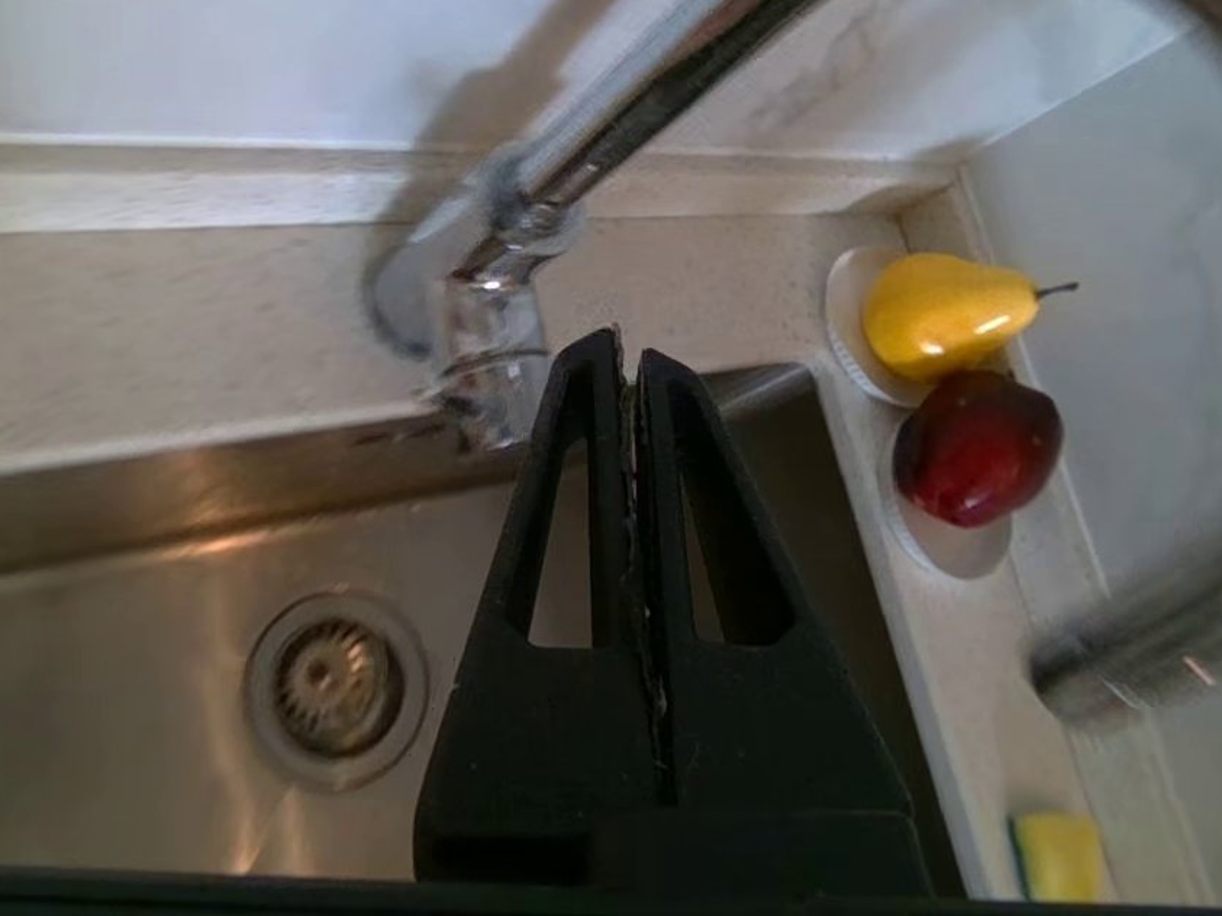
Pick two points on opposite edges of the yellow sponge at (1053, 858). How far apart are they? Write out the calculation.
Real size ≈ 4.5 cm
Opposite edges: (1018, 858), (1100, 858)
Size in pixels = 1100 − 1018 = 82 px
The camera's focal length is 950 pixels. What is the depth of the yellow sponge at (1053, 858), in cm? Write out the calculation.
Distance from the camera = focal length × real size / size in pixels = 950 × 4.5 / 82 = 52.1 cm
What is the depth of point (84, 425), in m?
0.35
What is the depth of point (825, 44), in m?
0.40
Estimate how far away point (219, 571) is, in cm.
56.3
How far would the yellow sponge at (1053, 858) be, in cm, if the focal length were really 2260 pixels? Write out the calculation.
Distance from the camera = focal length × real size / size in pixels = 2260 × 4.5 / 82 = 124.0 cm
